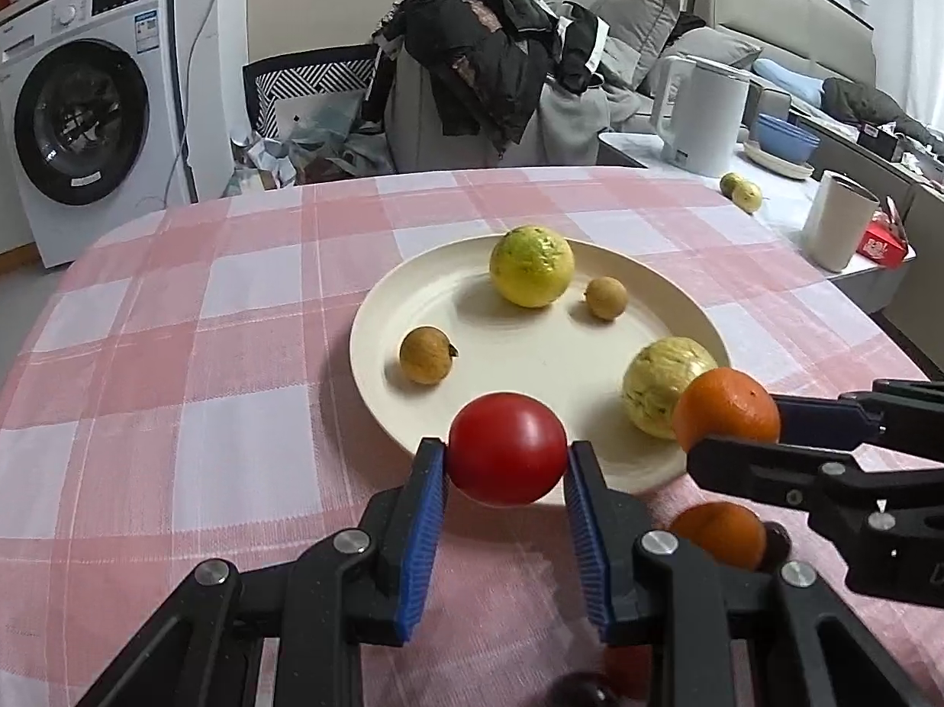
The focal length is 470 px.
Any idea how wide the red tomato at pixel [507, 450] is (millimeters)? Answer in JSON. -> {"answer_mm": 30}
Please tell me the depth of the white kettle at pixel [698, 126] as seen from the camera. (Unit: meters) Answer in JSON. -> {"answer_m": 0.772}
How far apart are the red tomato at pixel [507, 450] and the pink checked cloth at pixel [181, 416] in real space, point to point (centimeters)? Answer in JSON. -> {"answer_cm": 19.2}
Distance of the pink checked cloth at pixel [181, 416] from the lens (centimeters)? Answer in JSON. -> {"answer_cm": 20.0}
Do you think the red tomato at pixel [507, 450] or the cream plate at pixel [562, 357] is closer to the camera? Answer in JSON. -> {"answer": "red tomato"}
